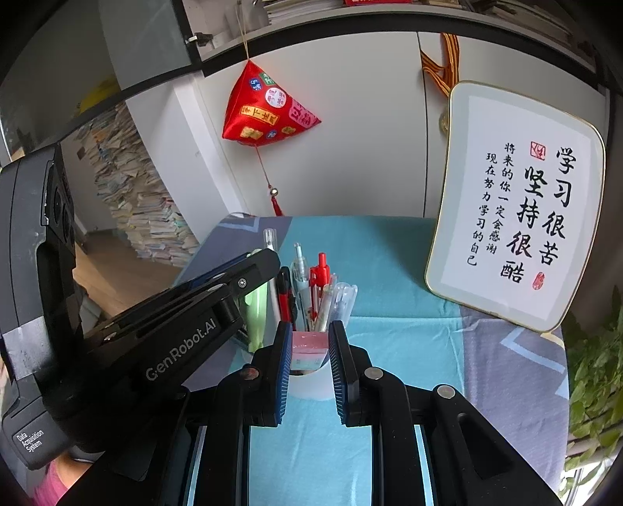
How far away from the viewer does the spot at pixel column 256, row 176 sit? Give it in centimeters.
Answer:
Maybe 61.6 cm.
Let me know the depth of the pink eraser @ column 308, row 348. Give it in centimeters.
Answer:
Its depth is about 11.6 cm.
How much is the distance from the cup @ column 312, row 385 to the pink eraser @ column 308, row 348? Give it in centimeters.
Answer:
Around 6.7 cm, point to point.
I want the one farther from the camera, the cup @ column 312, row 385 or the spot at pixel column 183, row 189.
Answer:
I'd go with the spot at pixel column 183, row 189.
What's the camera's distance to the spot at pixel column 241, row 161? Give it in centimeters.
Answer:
Estimated at 58.8 cm.
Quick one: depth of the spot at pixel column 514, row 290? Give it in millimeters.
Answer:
Estimated at 185 mm.
